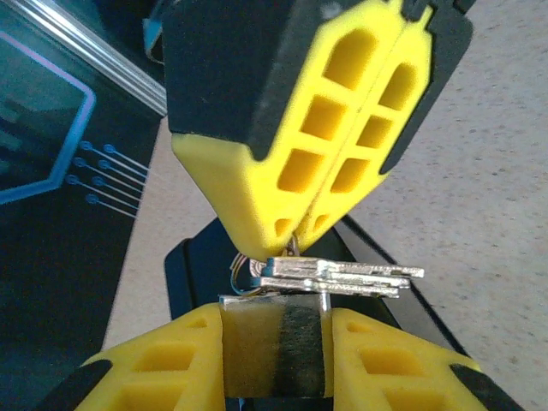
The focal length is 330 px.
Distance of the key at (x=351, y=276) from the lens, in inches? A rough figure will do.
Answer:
3 in
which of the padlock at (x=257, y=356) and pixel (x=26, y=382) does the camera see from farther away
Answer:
Pixel (x=26, y=382)
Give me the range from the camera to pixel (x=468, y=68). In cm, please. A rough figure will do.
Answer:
31 cm
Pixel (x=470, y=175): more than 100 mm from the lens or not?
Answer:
Yes
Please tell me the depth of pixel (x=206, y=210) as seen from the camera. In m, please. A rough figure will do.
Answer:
0.49 m
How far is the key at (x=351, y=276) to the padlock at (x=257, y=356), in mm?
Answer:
31 mm
